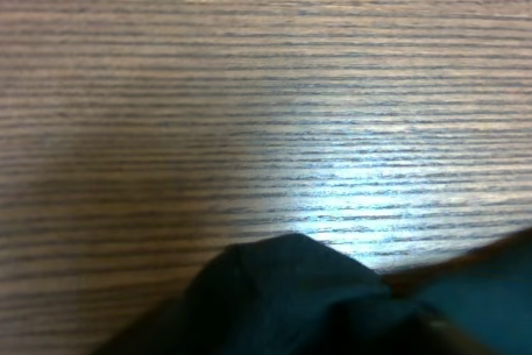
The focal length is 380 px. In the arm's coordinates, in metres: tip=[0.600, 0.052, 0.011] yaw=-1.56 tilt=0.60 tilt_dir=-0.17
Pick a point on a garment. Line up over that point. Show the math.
Garment: pixel (290, 320)
Where the gripper would land: (296, 316)
Offset right in the picture: about -0.001 m
Offset up in the picture: about -0.001 m
Picture right, in the arm's axes = (cos(yaw), sin(yaw)) = (cos(-1.56), sin(-1.56)) = (0.011, -1.000)
Picture up, in the arm's axes = (-sin(yaw), cos(yaw)) = (1.000, 0.011)
Move = offset right * picture right + offset up * picture up = -0.001 * (0.011, -1.000) + (-0.001) * (1.000, 0.011) = (-0.001, 0.001) m
New position = tip + move = (0.600, 0.052) + (-0.001, 0.001) = (0.599, 0.053) m
Distance to move = sqrt((-0.001)^2 + 0.001^2) = 0.001 m
Lined up before moving (within 0.02 m)? 0.001 < 0.02, so yes
